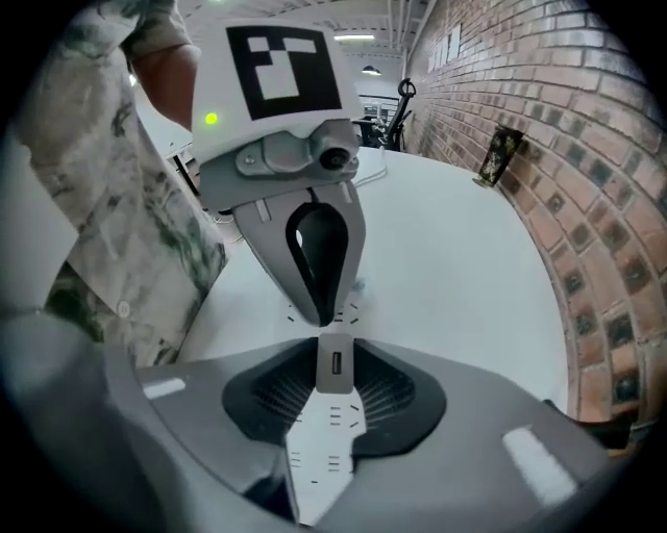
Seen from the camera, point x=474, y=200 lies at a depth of 29.0 centimetres.
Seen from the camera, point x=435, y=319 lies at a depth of 16.1 centimetres.
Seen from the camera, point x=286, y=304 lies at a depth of 17.6 centimetres.
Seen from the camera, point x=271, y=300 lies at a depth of 17.9 centimetres.
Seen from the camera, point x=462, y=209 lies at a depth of 26.8 centimetres.
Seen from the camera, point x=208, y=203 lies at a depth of 7.7 centimetres.
